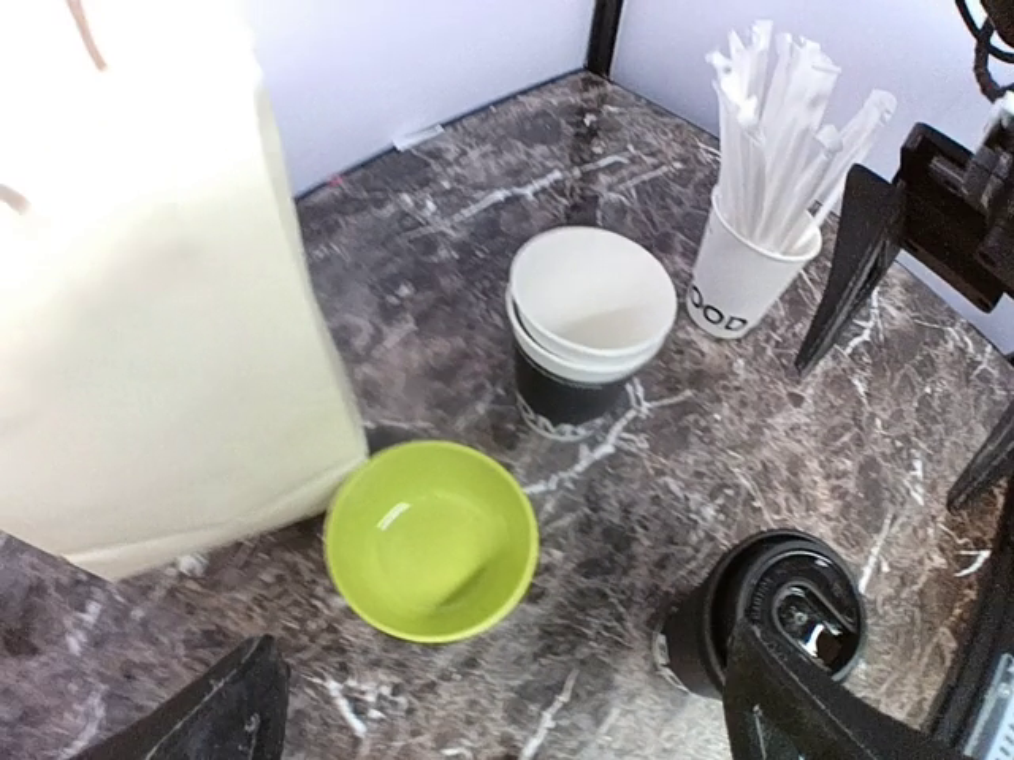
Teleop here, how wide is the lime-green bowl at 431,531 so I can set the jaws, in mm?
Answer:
Approximately 114 mm
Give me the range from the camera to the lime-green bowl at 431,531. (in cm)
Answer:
Approximately 32.1 cm
